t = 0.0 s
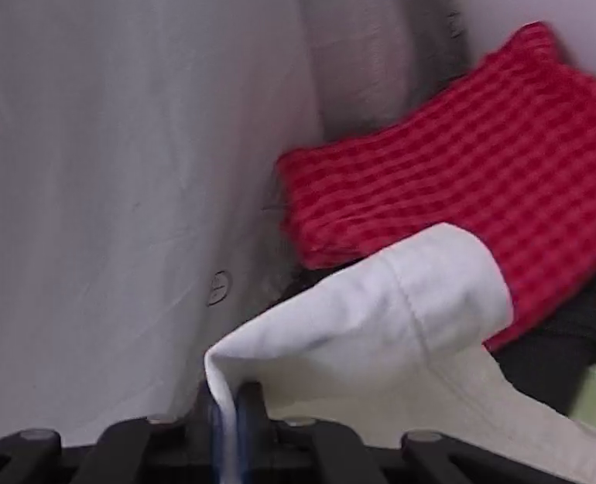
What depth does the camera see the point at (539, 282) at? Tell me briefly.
That's 33.0 cm.
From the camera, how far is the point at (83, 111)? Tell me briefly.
Maybe 30.0 cm.
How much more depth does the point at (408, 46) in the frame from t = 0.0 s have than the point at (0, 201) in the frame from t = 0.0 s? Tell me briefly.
About 15.9 cm further away.
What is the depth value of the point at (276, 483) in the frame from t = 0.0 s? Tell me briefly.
Close to 9.1 cm.
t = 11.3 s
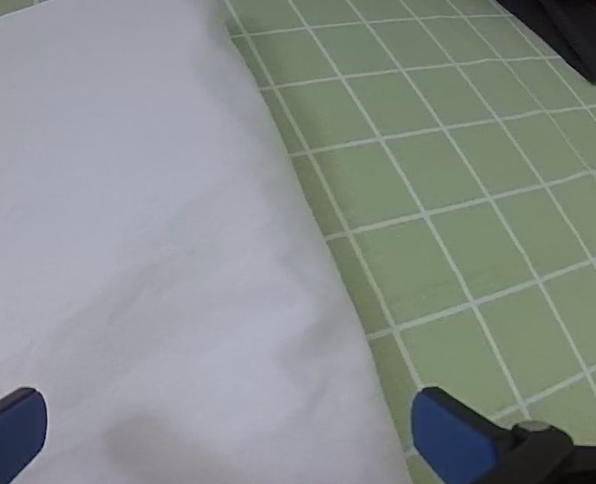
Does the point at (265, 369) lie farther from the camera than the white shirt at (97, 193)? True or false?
False.
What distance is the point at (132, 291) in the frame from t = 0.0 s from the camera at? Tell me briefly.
34.8 cm or so.
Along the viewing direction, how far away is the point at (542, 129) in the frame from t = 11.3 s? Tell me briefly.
About 30.1 cm from the camera.
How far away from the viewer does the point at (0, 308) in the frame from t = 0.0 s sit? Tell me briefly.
The camera is 30.8 cm from the point at (0, 308) in the frame from t = 0.0 s.
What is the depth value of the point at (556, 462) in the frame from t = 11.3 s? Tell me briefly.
It's 7.7 cm away.
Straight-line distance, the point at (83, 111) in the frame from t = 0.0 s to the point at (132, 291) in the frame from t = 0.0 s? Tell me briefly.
Somewhere around 11.6 cm.
